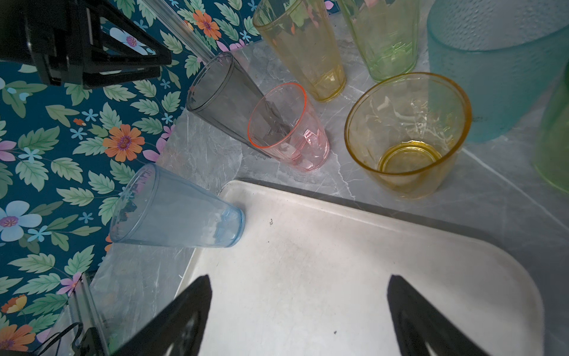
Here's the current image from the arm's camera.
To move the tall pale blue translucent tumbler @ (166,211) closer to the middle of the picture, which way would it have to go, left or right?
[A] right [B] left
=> A
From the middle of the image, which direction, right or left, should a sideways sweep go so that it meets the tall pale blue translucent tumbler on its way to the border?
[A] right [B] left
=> B
